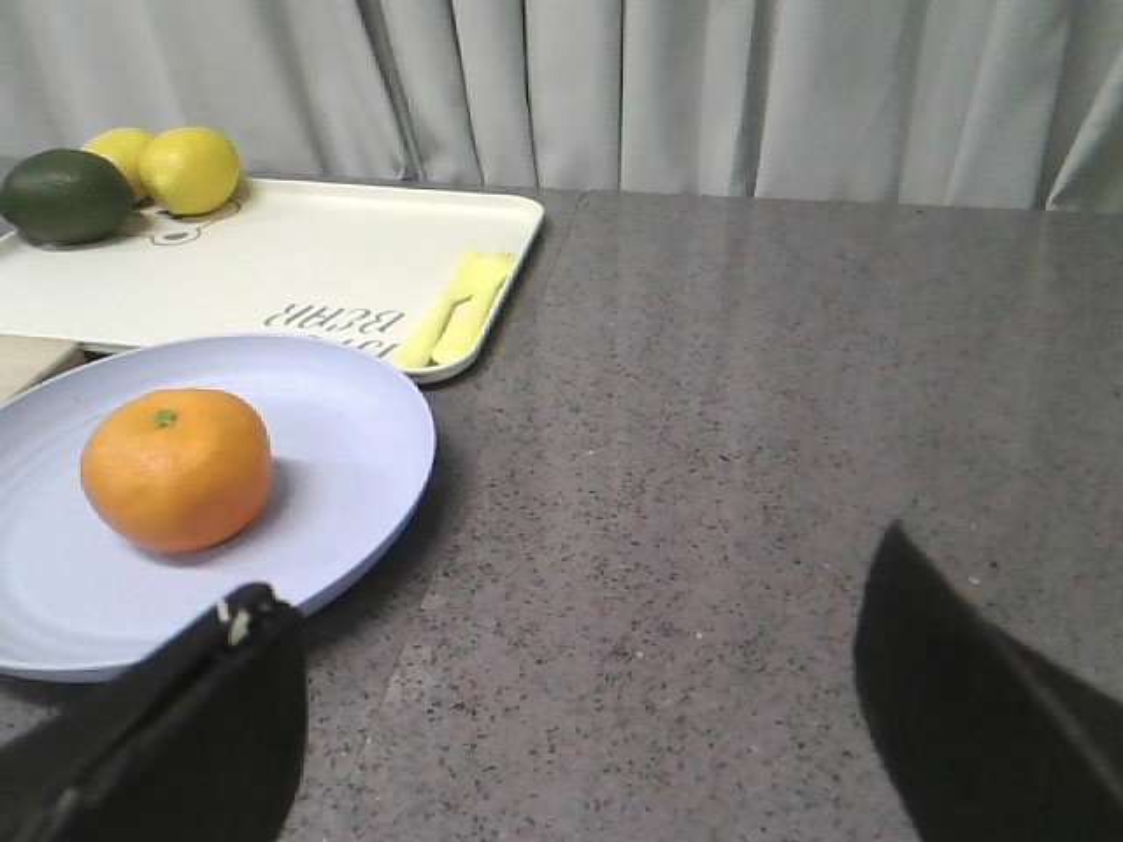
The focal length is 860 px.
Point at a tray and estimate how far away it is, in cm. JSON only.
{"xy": [344, 264], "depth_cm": 61.6}
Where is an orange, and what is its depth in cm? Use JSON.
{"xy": [178, 463], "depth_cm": 34.8}
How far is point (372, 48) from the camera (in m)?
0.697
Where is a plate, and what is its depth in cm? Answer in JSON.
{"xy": [92, 600], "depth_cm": 35.8}
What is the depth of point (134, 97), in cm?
77.2
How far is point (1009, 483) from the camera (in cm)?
41.6
